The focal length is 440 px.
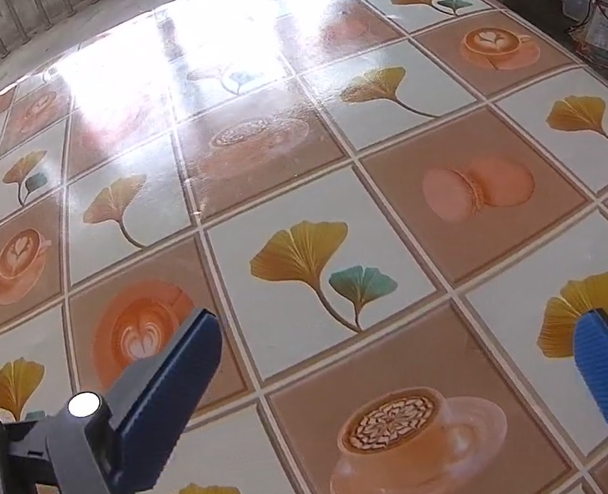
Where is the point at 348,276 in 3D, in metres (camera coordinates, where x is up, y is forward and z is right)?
(-0.014, 0.207, 0.021)

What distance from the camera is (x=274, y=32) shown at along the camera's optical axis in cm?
34.2

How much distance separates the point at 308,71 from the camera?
0.984 feet

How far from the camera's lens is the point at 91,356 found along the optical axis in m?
0.212

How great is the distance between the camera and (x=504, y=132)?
232mm

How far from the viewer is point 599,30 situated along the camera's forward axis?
899 mm

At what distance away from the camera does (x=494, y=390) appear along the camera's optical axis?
16.2 cm

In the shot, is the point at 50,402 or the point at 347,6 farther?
the point at 347,6

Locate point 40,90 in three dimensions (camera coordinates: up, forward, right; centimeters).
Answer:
(15.5, 39.4, -29.8)

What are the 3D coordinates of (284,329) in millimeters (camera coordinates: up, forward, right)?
(-38, 199, -10)

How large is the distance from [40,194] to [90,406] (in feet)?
0.926

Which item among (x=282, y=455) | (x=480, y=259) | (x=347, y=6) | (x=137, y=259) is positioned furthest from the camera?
(x=347, y=6)

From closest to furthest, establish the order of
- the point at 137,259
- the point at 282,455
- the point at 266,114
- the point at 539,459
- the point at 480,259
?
the point at 539,459
the point at 282,455
the point at 480,259
the point at 137,259
the point at 266,114

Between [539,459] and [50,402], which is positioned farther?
[50,402]

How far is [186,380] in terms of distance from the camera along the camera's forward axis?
96mm

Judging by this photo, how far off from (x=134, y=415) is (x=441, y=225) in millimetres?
173

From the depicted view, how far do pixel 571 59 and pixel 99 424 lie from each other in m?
0.346

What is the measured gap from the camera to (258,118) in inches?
11.11

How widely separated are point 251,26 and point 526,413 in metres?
0.363

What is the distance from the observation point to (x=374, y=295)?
0.651ft

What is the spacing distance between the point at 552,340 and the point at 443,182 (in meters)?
0.102

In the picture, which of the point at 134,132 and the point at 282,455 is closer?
the point at 282,455

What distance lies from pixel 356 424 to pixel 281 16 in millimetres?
338
